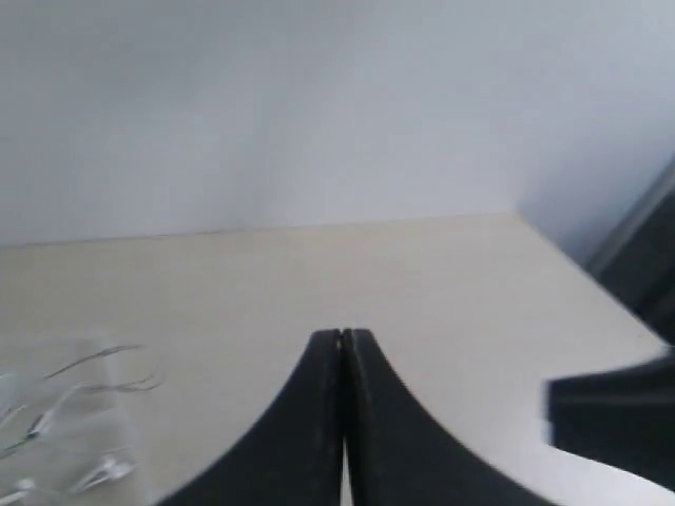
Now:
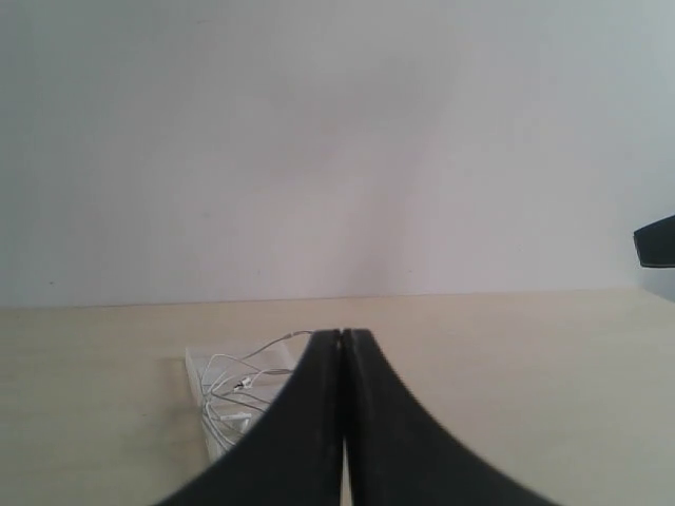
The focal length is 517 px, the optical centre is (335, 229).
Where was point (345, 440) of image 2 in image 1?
on the gripper
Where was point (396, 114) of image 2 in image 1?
[295, 25]
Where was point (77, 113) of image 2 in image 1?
out of view
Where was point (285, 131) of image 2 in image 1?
[130, 37]
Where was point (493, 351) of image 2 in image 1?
[369, 320]
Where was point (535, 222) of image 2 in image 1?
[436, 157]
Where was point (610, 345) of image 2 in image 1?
[482, 301]
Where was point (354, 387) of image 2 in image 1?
on the gripper
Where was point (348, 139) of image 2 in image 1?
[226, 55]
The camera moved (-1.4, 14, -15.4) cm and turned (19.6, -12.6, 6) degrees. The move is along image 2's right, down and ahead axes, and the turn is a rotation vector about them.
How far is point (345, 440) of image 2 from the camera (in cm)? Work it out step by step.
In image 1: it moves with the camera, so can't triangulate
Depth ~ 10.2 cm
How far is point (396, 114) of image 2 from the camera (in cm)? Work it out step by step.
In image 1: (295, 25)
Lens distortion: small
Without the rotation = (295, 25) rotated by (-19.6, 12.6, -6) degrees = (398, 211)
Parallax in y = 211 - 114 = 97 px
Pixels from centre = 211 - 229 = -18 px
Depth = (focal length * move down - pixels from centre * move ahead) / parallax = (517 * 14 - (-18) * (-15.4)) / 97 = (7238 - 277.2) / 97 = 6960.8 / 97 = 71.8 cm
